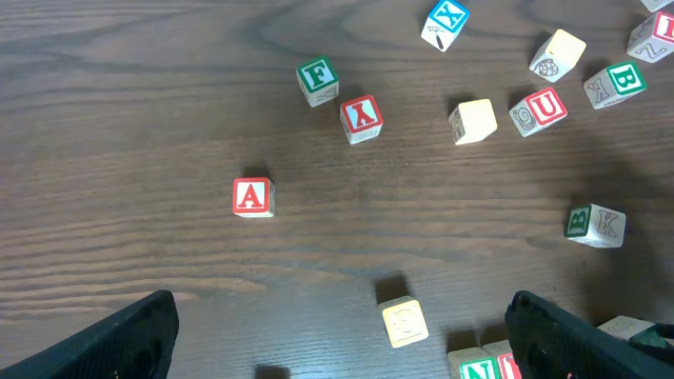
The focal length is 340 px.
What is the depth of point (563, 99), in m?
0.34
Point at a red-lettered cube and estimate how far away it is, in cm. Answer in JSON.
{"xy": [254, 196], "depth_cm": 28.5}
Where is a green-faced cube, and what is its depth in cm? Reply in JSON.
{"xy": [595, 226], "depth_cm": 28.5}
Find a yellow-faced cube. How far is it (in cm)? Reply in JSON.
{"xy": [401, 310], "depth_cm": 27.0}
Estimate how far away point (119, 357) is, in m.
0.07
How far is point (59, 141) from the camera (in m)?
0.32
